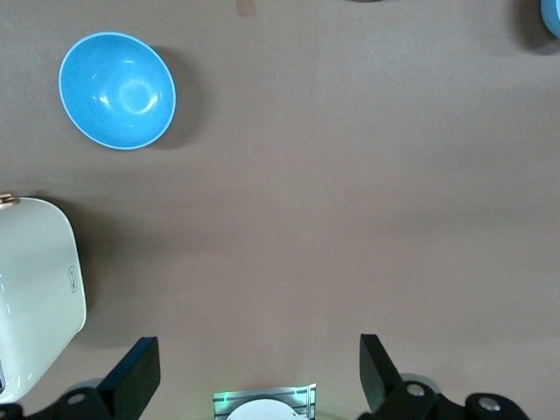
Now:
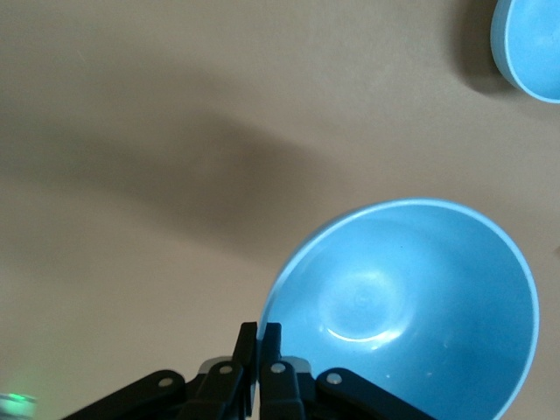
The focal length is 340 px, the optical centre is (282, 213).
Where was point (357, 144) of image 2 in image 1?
[481, 122]
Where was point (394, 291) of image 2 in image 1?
out of view
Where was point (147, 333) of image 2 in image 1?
[380, 308]
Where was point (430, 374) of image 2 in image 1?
out of view
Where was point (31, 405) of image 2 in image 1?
[313, 392]
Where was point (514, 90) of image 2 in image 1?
out of view
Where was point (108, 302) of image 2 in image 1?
[351, 293]
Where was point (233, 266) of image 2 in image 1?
[425, 235]
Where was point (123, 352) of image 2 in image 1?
[367, 328]
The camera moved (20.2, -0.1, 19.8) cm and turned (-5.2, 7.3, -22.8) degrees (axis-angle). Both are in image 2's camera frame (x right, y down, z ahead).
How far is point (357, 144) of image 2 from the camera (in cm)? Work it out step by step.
Same point in image 1: (481, 122)
Lens distortion: small
Corrected for the turn = (481, 122) rotated by (5.2, -7.3, 22.8) degrees = (454, 169)
Parallax in x = 454 - 357 = 97 px
Pixels from centre = 454 - 282 = 172 px
Depth = (focal length · move right - pixels from centre · move ahead) / parallax = (340 · 20.2 - 172 · 19.8) / 97 = (6868 - 3405.6) / 97 = 3462.4 / 97 = 35.7 cm
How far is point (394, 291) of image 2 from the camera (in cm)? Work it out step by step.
Same point in image 1: out of view, so can't triangulate
Depth by eye ≈ 19.9 cm
